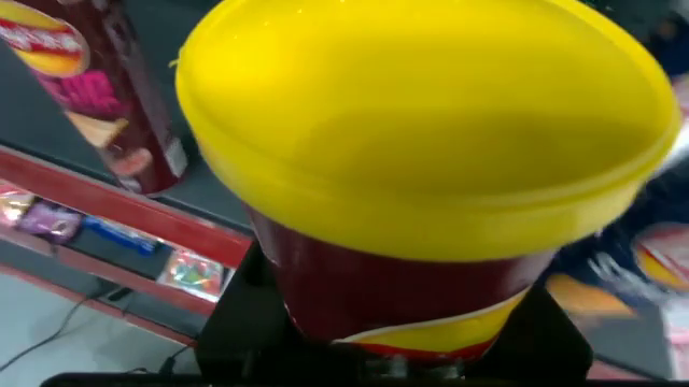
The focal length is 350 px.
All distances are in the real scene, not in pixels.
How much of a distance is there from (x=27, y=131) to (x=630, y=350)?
0.620 meters

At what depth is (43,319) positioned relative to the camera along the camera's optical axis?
1.114 m

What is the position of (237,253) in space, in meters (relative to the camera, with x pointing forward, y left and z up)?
(0.321, 0.097, -0.054)

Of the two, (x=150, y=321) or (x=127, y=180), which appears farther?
(x=150, y=321)

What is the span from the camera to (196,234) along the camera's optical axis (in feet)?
1.068

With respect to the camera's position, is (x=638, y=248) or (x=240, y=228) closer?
(x=638, y=248)

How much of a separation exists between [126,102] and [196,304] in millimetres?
578

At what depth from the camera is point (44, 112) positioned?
384mm

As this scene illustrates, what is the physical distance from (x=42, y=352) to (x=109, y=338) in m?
0.183

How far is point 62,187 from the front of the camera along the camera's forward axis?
13.61 inches

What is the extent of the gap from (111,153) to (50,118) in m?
0.184

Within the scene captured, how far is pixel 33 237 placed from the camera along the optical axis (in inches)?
28.63

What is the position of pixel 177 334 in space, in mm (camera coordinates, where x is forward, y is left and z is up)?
(1061, 505, -425)

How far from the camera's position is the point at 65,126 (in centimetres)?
37.8

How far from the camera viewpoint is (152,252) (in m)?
0.727

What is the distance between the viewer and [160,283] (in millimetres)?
707

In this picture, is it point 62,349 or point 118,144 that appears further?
point 62,349

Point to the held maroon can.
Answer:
(432, 140)
